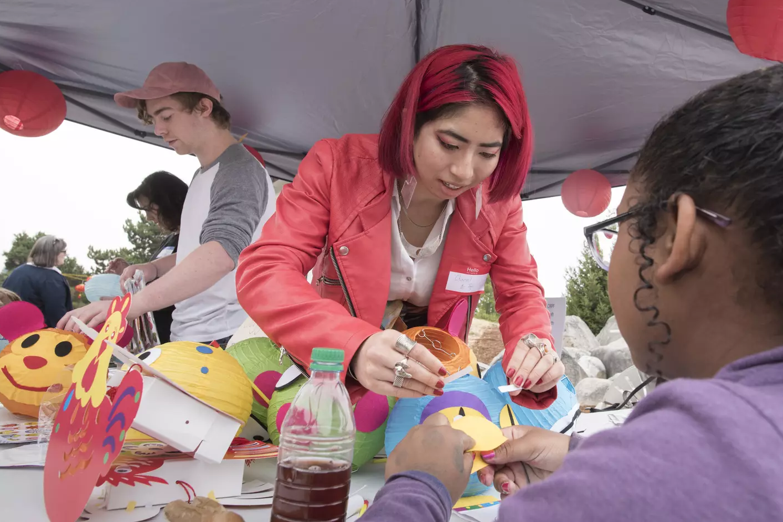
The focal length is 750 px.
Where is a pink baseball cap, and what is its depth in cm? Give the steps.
Pixel: (169, 83)
Edge pixels: (113, 96), (209, 77)
Size in the image = √((209 - 113)² + (96 - 77)²) = 98 px
True size ≈ 23.8 cm
Depth = focal length × true size / size in the image = 750 × 23.8 / 98 = 182.1 cm
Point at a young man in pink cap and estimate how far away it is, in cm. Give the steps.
Pixel: (205, 210)
Edge pixels: (193, 340), (199, 68)
Size in the image = √((199 - 193)² + (340 - 68)²) = 272 px
True size ≈ 65.3 cm
Depth = focal length × true size / size in the image = 750 × 65.3 / 272 = 180.1 cm
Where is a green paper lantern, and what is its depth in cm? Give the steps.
Pixel: (261, 370)
Edge pixels: (256, 337), (266, 425)
Size in the image = √((266 - 256)² + (425 - 337)²) = 89 px
True size ≈ 15.0 cm
Depth = focal length × true size / size in the image = 750 × 15.0 / 89 = 126.4 cm
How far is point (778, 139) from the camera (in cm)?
64.5
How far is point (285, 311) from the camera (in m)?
1.140
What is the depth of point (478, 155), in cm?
128.5
